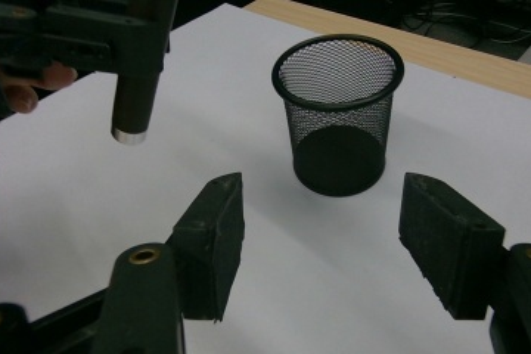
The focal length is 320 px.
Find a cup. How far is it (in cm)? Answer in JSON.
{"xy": [338, 111], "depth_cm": 19.5}
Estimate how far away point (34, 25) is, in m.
0.120
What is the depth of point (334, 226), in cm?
25.3
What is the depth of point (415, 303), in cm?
21.1
